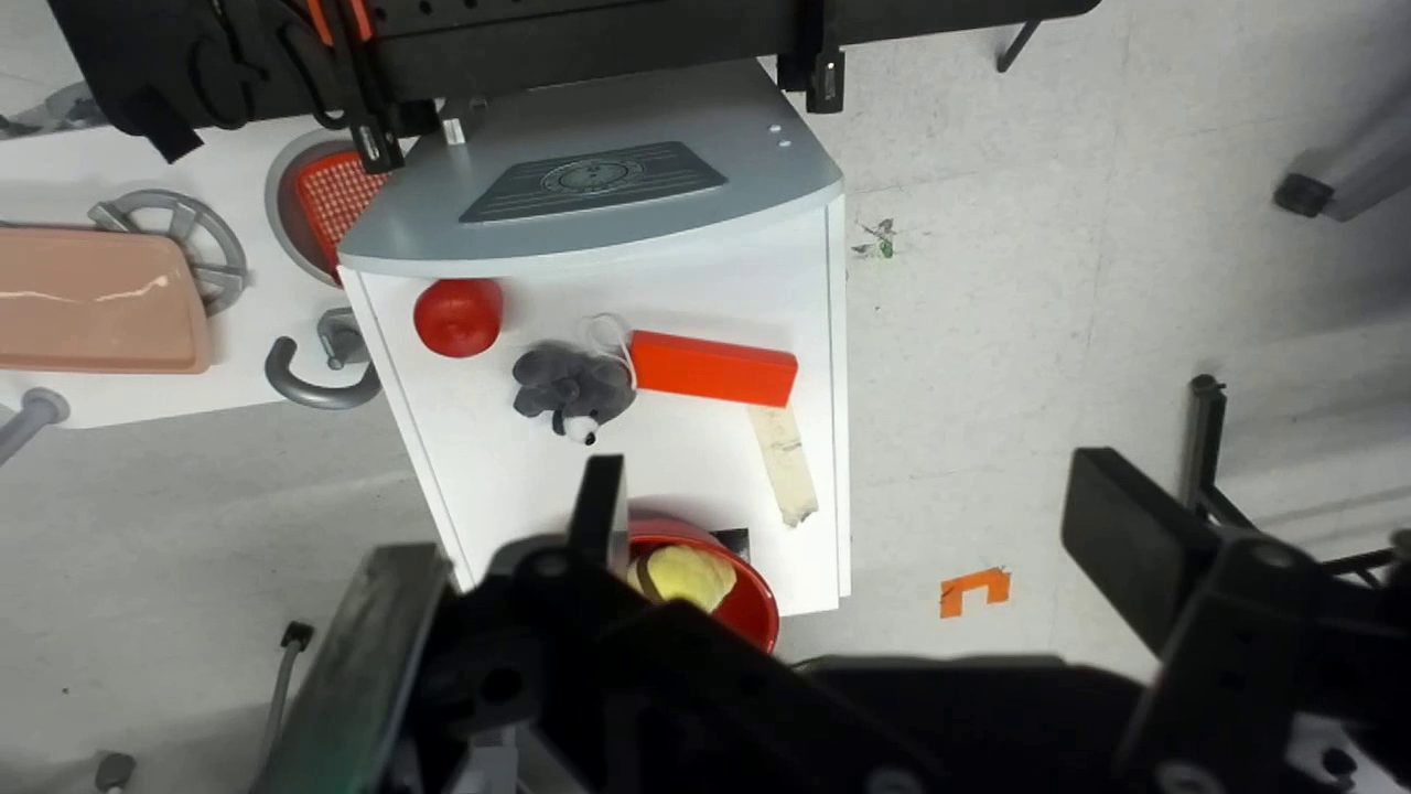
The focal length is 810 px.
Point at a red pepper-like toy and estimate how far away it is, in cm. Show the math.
Location: (458, 319)
Endpoints: (412, 318), (502, 318)
Apparent span = 502 - 412 = 90 px
True span ≈ 4.0 cm
Depth = focal length · true span / apparent span = 810 · 4.0 / 90 = 36.0 cm
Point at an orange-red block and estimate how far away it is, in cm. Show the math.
Location: (714, 369)
Endpoints: (632, 358), (794, 381)
Apparent span = √((794 - 632)² + (381 - 358)²) = 164 px
True span ≈ 8.8 cm
Depth = focal length · true span / apparent span = 810 · 8.8 / 164 = 43.5 cm
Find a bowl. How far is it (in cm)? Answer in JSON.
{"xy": [754, 614], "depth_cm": 49.4}
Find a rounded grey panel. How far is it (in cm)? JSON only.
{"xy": [617, 210], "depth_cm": 39.5}
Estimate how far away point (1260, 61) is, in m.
1.177
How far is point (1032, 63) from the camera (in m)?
1.156
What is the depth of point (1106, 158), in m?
1.239
